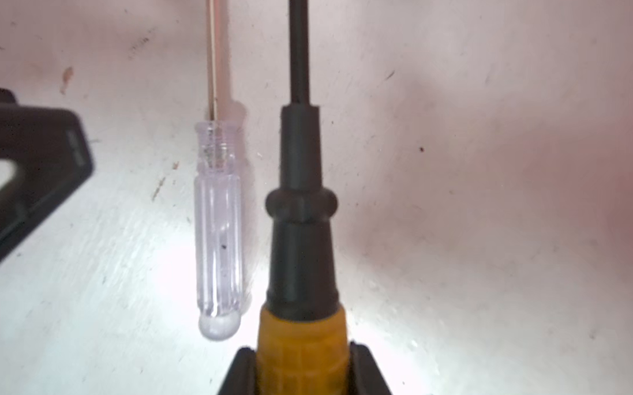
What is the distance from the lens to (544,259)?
145mm

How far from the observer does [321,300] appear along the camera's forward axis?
0.08 meters

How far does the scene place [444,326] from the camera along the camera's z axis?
151 mm

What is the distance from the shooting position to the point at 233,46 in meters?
0.14

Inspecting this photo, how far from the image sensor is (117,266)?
0.16 meters

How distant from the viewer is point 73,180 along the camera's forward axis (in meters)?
0.09

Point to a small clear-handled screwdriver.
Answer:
[217, 222]

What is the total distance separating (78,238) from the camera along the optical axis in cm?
15.7

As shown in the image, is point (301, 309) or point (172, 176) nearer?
point (301, 309)

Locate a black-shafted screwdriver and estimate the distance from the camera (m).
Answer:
[300,222], 0.082 m

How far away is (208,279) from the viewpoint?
14.6 centimetres

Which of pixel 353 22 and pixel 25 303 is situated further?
pixel 25 303

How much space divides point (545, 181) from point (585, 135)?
20 millimetres

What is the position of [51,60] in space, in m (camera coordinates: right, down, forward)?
(-0.108, -0.052, 0.147)

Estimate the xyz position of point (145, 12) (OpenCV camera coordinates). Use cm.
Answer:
(-6.7, -6.8, 14.1)

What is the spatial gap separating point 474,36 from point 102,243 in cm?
16.1

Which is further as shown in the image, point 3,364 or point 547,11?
point 3,364

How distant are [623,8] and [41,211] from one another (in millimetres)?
182

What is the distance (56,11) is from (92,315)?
0.12 meters
